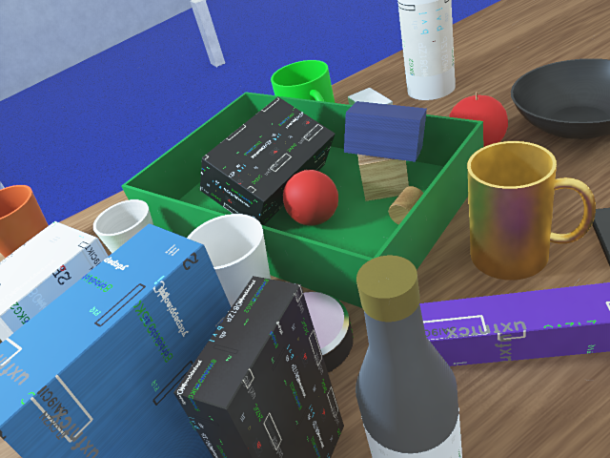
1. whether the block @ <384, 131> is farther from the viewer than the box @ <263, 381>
yes
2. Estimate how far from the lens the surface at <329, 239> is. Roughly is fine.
26 inches
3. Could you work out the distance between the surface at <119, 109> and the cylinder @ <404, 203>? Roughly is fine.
104 inches
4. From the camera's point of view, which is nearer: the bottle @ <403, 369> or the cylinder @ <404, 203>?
the bottle
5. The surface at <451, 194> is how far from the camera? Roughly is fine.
25 inches
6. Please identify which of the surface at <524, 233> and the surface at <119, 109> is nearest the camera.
the surface at <524, 233>
